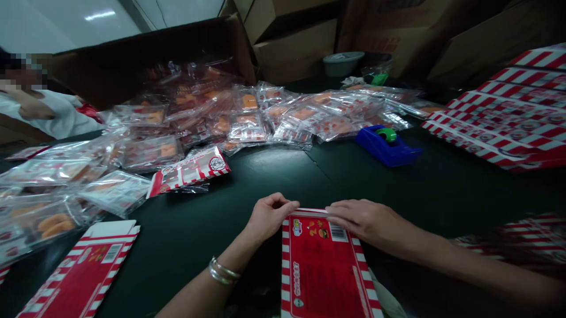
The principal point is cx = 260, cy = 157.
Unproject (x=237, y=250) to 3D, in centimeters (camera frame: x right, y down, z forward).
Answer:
(-3.4, 18.6, 21.0)

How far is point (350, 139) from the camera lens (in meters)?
0.454

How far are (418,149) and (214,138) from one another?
62.0cm

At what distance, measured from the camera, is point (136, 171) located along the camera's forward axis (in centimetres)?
51.3

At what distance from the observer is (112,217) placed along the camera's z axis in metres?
0.386

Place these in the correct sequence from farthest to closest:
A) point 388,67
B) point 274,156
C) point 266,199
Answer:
point 388,67, point 274,156, point 266,199

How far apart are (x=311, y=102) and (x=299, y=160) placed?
13.02 inches

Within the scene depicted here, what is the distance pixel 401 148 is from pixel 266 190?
35.7 centimetres

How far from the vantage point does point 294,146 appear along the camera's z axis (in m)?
0.477

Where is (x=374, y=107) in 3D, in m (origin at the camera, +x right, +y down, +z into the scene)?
(0.406, -0.238, 0.493)

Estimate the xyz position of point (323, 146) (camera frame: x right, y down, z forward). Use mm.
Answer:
(209, -50, 456)

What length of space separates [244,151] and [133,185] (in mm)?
390

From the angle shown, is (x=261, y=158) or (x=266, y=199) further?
(x=261, y=158)

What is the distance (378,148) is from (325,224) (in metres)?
0.303

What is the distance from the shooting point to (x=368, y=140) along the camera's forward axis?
39.6 cm

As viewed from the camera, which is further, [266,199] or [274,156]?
[274,156]

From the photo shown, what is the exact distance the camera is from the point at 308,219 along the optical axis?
26.6 cm

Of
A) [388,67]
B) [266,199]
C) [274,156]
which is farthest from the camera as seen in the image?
[388,67]

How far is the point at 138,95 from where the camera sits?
0.667 meters

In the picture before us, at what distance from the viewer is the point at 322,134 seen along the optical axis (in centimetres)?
44.9

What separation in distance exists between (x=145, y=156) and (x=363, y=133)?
73.0cm

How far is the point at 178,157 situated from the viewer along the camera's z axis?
0.516 meters
